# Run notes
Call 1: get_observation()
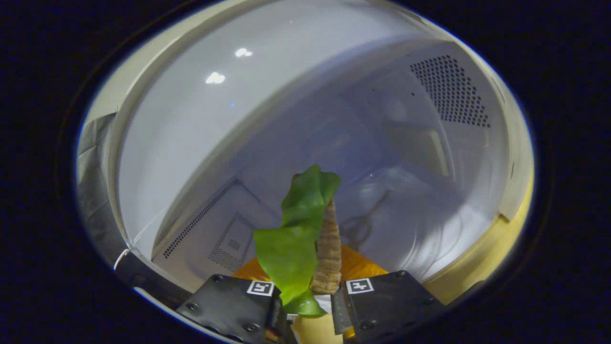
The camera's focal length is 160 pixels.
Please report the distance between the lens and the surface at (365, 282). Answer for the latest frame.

6.3 centimetres.

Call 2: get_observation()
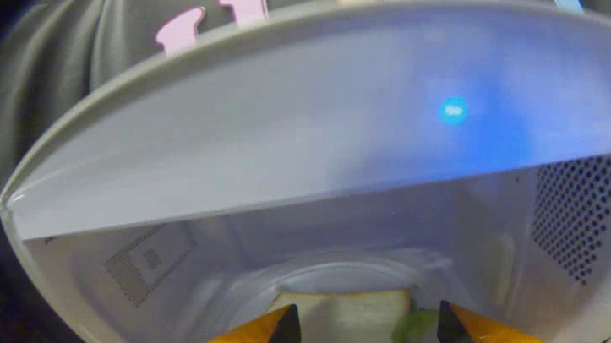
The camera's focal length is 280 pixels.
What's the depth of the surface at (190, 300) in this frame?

22.6 centimetres.

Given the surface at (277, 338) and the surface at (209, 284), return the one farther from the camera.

The surface at (209, 284).

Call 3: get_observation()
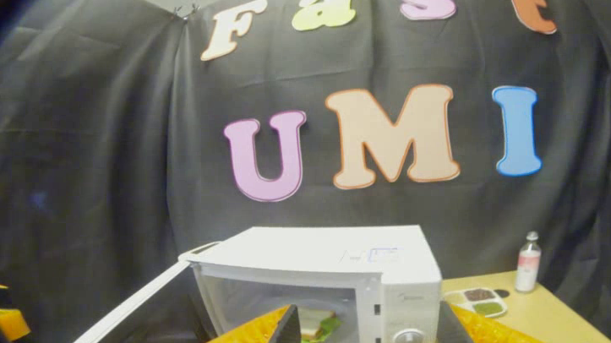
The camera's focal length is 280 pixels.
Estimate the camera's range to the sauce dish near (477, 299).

51.6 centimetres.

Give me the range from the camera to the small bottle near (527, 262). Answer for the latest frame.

49.1 centimetres.

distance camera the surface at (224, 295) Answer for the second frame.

24.5 centimetres.

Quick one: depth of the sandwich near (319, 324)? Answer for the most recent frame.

45.4 centimetres.

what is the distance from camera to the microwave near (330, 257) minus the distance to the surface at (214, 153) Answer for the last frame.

-47.8 centimetres.

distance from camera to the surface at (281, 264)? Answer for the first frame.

5.8 centimetres.

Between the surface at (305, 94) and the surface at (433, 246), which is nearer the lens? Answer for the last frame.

The surface at (433, 246).

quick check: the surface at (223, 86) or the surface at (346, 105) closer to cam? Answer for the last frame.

The surface at (346, 105).

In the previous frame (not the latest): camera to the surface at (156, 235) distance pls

23.3 centimetres.

